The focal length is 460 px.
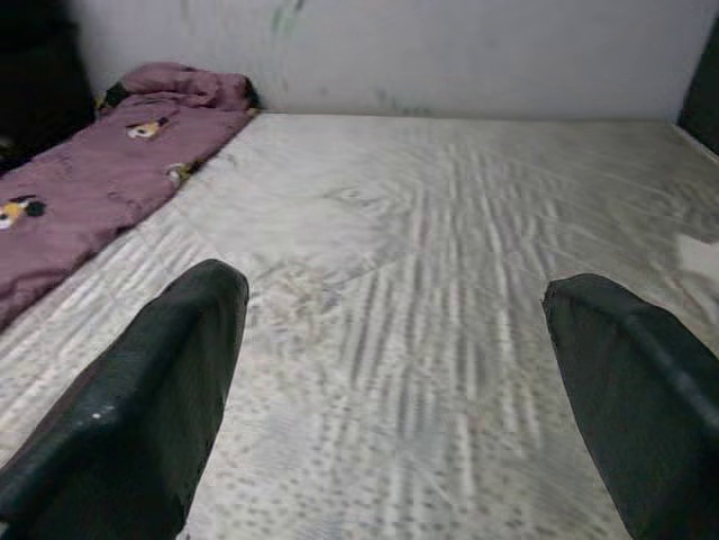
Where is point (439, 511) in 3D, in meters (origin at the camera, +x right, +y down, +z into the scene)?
(0.078, 0.240, 0.449)

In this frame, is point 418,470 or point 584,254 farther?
point 584,254

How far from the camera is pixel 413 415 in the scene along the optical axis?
0.538 m

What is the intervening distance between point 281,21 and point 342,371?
111.5 centimetres

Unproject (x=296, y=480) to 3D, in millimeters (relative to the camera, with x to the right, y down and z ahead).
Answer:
(-67, 224, 478)

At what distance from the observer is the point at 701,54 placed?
3.905 feet

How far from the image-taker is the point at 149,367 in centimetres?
6.2

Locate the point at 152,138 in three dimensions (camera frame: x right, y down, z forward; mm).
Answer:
(-549, -332, 1210)

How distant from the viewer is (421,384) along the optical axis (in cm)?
57.5

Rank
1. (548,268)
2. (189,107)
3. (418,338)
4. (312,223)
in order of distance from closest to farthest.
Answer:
(418,338) → (548,268) → (312,223) → (189,107)

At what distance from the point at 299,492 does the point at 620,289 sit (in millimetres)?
457

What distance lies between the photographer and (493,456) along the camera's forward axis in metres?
0.495

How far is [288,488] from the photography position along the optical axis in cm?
47.1

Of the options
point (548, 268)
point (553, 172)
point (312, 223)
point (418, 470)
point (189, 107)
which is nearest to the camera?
point (418, 470)

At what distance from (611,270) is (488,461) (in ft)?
1.437

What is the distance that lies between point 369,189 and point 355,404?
558 mm

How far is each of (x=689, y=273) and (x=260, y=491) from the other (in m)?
0.670

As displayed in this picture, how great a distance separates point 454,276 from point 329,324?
22.6 cm

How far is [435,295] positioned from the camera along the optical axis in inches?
28.04

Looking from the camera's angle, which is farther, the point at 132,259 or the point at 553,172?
the point at 553,172

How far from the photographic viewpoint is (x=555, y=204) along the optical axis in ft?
3.084

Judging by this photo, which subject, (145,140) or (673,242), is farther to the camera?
(145,140)

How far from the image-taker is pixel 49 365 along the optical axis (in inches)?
24.49
